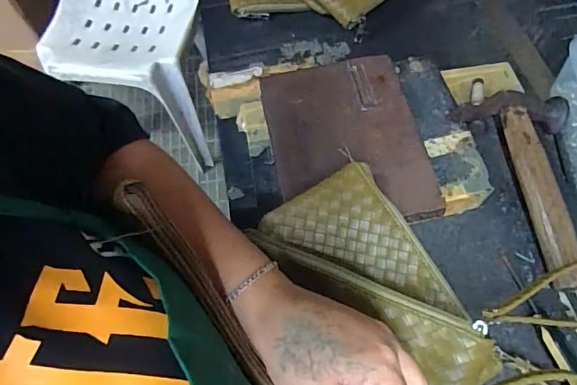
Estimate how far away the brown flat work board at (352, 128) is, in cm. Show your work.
Endpoints: (261, 80), (443, 211)
Physical size ~ 20.8 cm
Apparent size = sqrt((443 - 261)**2 + (211 - 80)**2) = 224 px
Focal length ~ 460 px
Depth = focal length * physical size / apparent size = 460 * 20.8 / 224 = 42.7 cm
